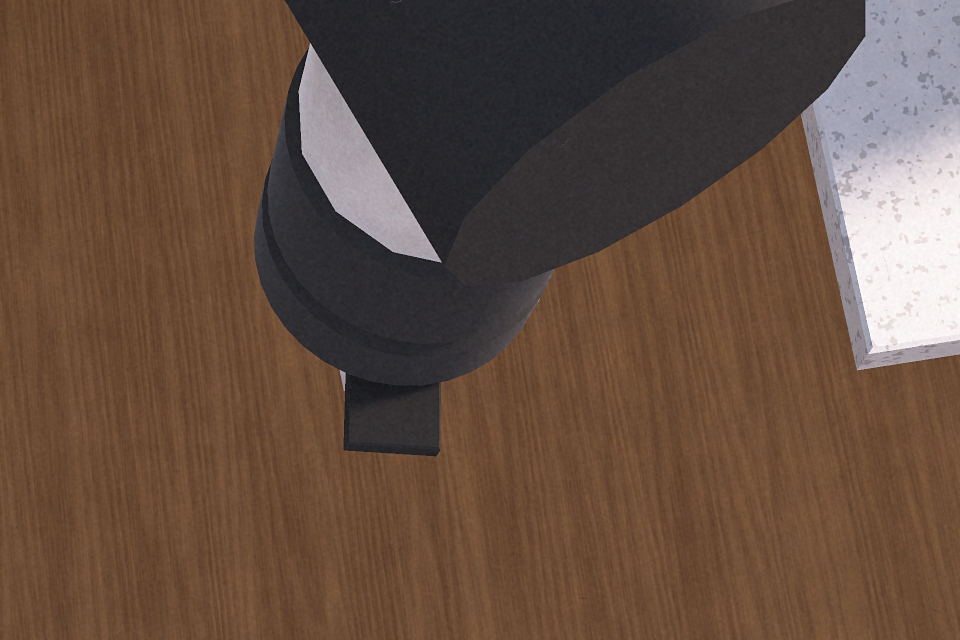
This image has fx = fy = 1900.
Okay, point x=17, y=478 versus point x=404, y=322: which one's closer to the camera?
Point x=404, y=322

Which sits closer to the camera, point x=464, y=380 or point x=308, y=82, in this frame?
Point x=308, y=82

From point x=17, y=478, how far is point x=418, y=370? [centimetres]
123.2 centimeters

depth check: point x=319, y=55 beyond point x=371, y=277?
No

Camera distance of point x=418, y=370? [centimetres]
43.6 centimeters

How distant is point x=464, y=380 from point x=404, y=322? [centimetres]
121.2 centimeters

